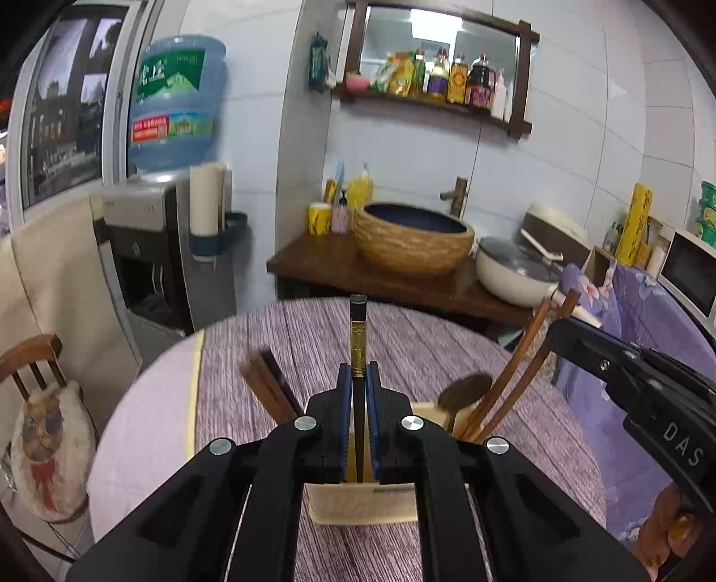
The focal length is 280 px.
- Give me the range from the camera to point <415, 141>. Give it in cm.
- 91.0 centimetres
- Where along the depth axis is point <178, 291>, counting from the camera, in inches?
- 24.3 inches
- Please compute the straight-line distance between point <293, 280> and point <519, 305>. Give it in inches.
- 27.2 inches
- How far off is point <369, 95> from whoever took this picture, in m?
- 0.789 metres
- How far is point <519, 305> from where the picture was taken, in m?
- 0.690 metres
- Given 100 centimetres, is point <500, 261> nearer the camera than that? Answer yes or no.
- yes
